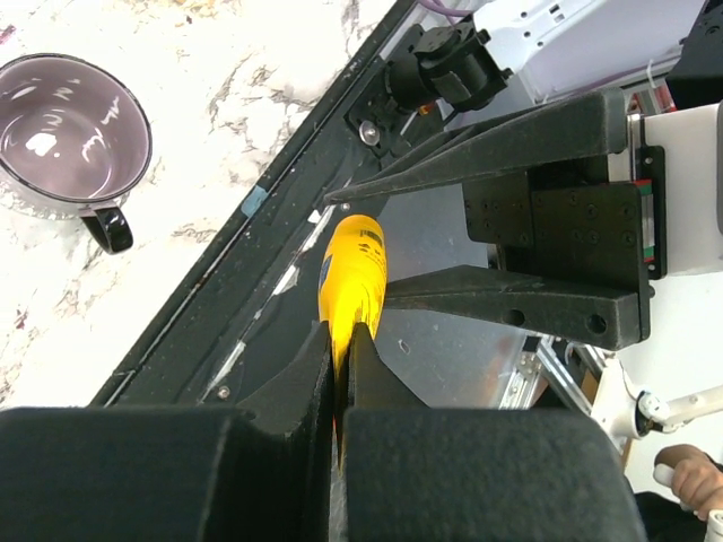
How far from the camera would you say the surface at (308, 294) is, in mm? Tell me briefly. The estimated depth of the surface at (308, 294) from the camera is 482 millimeters.
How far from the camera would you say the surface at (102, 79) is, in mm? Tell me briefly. The estimated depth of the surface at (102, 79) from the camera is 282 millimeters.
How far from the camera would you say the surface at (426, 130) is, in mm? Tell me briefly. The estimated depth of the surface at (426, 130) from the camera is 608 millimeters.
